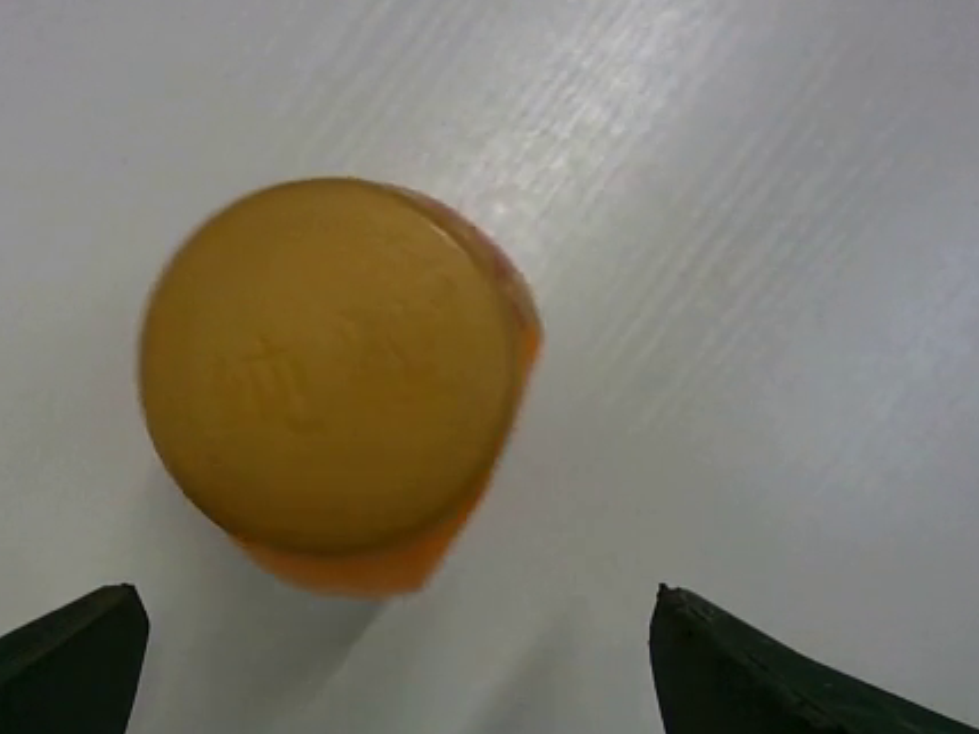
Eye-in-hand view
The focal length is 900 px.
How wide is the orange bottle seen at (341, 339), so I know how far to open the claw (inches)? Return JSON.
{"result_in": 1.4}
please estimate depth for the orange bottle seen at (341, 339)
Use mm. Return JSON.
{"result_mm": 84}
